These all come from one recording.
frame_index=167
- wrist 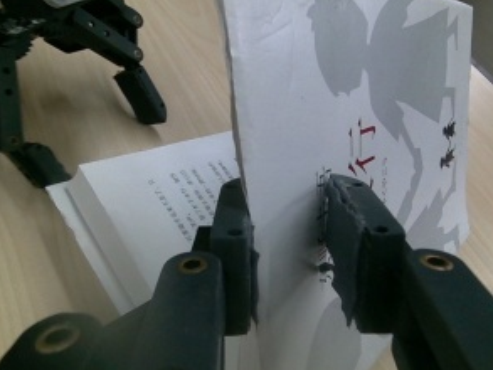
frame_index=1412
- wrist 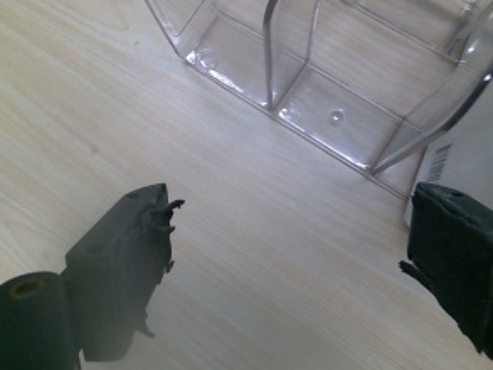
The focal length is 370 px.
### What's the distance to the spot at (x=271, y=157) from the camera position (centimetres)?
25.2 cm

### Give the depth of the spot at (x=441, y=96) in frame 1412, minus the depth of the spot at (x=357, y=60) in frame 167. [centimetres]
12.7 cm

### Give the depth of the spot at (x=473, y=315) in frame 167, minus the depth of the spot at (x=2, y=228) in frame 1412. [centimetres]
-21.6 cm

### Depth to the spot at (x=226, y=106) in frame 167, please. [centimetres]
30.3 cm

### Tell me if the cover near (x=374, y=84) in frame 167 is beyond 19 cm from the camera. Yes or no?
No

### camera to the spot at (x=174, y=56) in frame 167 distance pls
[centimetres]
32.1 cm

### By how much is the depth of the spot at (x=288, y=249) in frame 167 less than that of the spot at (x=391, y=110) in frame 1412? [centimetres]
15.2 cm

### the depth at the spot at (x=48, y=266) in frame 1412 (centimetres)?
26.1 cm

